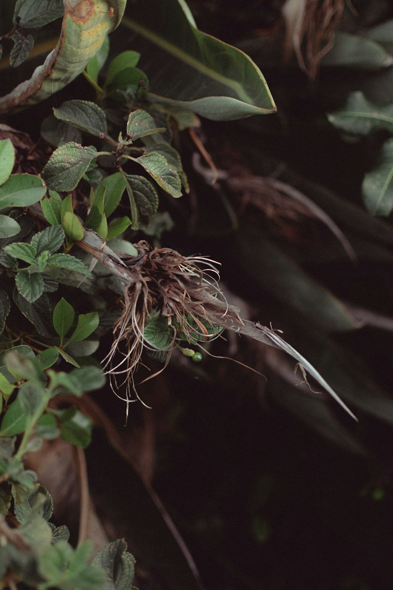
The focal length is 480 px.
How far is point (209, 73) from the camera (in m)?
0.550
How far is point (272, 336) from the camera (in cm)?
41.6
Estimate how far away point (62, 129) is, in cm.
49.1
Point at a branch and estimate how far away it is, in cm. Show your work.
Pixel: (205, 296)
Edge pixels: (82, 239), (356, 419)
Size in pixels = sqrt((356 - 82)^2 + (419 - 239)^2) = 328 px
True size: about 29.0 cm
Distance from the camera = focal length * true size / size in pixels = 480 * 29.0 / 328 = 42.4 cm
